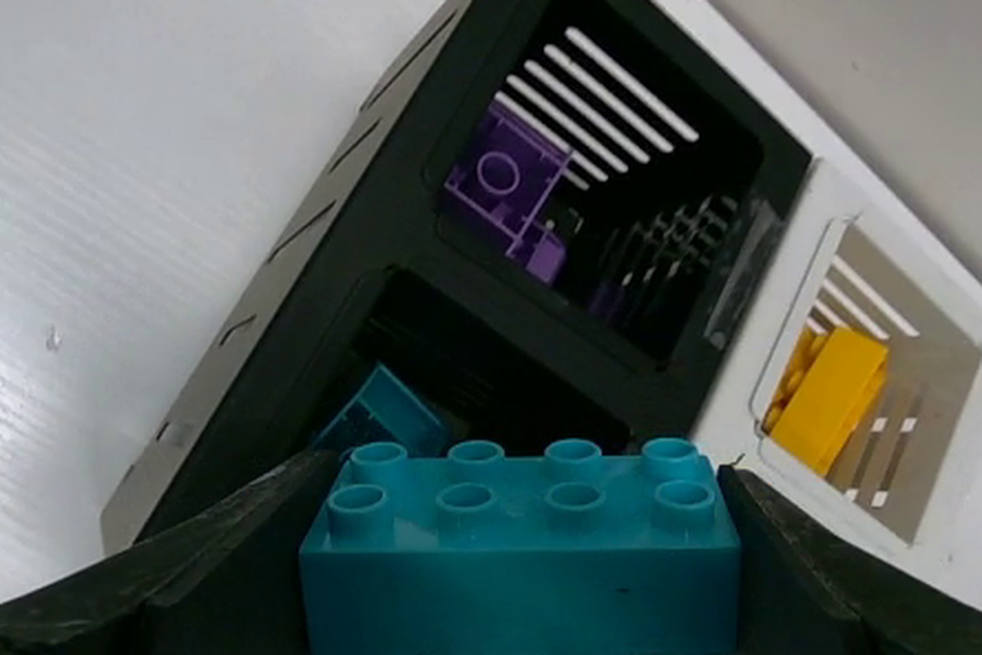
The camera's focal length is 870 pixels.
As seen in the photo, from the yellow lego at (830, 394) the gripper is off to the left.
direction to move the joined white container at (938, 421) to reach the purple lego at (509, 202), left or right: left
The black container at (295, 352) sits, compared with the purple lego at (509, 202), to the left in the photo.
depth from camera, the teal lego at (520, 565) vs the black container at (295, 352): closer
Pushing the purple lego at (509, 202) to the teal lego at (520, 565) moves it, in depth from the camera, closer
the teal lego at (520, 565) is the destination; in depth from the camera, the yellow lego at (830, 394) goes closer
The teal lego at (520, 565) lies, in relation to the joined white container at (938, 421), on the left side of it in the image.
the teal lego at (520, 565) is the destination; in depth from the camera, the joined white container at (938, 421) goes closer
